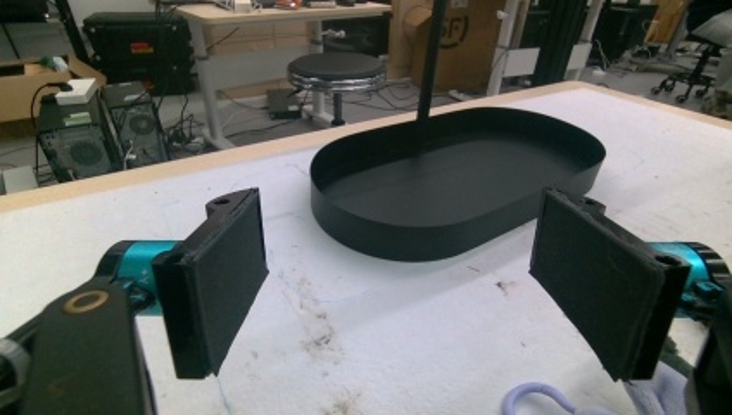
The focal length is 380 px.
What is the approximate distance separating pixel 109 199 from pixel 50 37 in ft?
8.734

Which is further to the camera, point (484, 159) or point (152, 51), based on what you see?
point (152, 51)

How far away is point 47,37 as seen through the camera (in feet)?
7.100

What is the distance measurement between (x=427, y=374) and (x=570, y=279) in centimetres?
12.1

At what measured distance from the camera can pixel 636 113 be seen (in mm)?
534

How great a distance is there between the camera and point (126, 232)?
271 mm

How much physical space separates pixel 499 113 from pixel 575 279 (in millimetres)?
382

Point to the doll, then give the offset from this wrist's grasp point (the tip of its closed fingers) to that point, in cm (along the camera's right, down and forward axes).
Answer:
[555, 398], offset (8.1, 8.4, 6.4)

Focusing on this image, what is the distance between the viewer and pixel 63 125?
1.117 metres

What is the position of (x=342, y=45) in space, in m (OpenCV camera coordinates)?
(-0.173, -1.180, 2.729)

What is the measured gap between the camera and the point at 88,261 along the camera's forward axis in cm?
24.6

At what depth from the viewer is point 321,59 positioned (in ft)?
3.975

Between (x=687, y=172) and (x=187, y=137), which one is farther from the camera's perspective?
(x=187, y=137)

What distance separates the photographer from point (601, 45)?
3.296 metres

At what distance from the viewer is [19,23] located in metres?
2.098

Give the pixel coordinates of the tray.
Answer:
(449, 215)

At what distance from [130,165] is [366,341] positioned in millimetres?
1466

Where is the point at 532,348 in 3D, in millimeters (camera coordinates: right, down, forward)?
(90, 76, 202)

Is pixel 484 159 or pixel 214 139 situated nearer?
pixel 484 159
